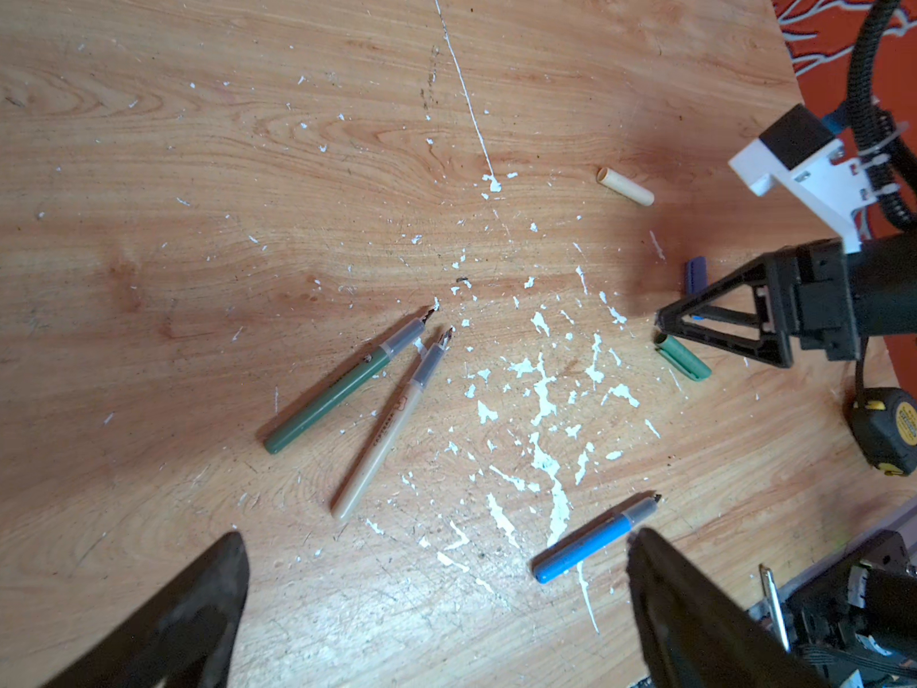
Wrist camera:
Q1. If some code reports x(the blue pen at pixel x=588, y=544) < x(the green pen at pixel x=337, y=389) for this photo, which way across the image, left or right, does its x-axis run?
A1. Left

Q2. Which statement about distance from the camera is true: the green pen at pixel x=337, y=389 is nearer or the tan cap at pixel x=626, y=187 is nearer?
A2. The green pen is nearer

Q3. Which direction, left or right, would the blue pen at pixel x=588, y=544 travel in this view if relocated farther from the gripper on the same side?
A3. Right

Q4. After spinning the image a half circle, would the tan cap at pixel x=626, y=187 lie right or left of centre?
A4. Left

Q5. For someone opposite the camera, to bring the tan cap at pixel x=626, y=187 closer to the green pen at pixel x=337, y=389, should I say move it to your right or left?
A5. Right

